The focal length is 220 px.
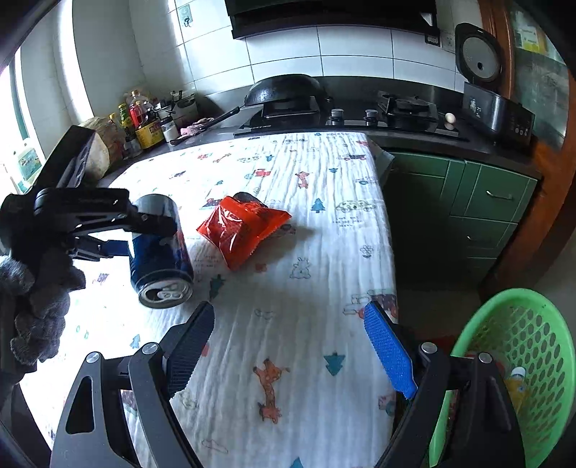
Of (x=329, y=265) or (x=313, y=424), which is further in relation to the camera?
(x=329, y=265)

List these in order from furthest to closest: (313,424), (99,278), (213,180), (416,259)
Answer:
(416,259), (213,180), (99,278), (313,424)

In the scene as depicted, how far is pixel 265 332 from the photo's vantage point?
17.5 cm

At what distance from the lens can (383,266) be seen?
0.20 m

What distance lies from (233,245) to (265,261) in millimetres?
37

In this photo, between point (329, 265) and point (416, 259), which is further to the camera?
point (416, 259)

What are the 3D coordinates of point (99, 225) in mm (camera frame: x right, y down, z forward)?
(-151, -16, 130)

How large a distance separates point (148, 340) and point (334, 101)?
1.01 meters

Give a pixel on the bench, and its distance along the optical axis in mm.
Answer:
[324, 252], 226 mm

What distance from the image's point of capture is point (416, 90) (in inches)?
27.50

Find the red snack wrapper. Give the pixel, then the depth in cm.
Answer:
(241, 227), 23.0 cm

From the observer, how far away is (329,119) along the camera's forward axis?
0.60m

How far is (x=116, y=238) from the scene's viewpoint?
31.1 cm

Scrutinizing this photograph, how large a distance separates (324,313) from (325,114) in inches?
26.64

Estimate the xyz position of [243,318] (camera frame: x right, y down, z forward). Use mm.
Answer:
(-39, 65, 187)

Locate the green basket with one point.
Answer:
(540, 335)

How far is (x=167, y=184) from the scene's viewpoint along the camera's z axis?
0.41 metres

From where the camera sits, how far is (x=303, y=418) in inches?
4.81

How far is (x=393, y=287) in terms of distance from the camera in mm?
187

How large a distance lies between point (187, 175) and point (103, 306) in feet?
1.03
